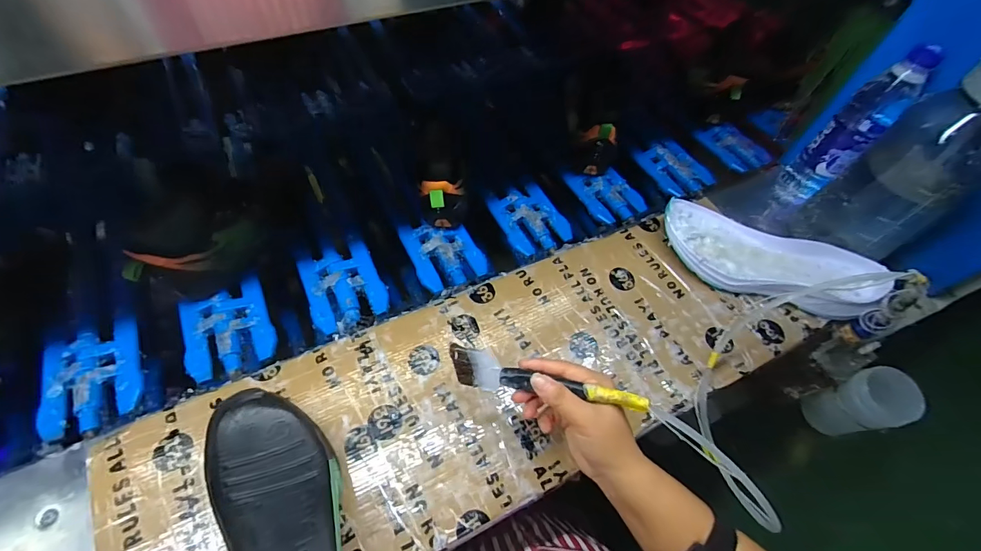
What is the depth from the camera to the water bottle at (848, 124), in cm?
56.2
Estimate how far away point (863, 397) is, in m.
0.561
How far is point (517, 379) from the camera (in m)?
0.371
